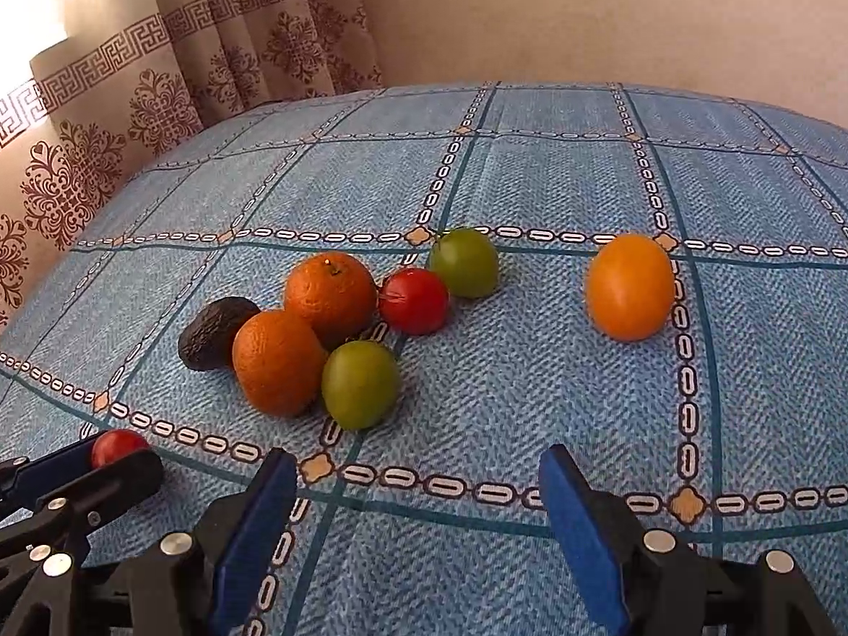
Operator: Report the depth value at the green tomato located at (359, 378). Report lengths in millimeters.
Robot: About 147 millimeters.
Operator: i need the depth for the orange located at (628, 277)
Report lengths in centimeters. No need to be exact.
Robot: About 14 centimeters.
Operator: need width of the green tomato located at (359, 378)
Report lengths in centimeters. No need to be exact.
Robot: About 3 centimeters.
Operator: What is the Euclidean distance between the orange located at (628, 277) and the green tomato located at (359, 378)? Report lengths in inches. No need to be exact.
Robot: About 4 inches.
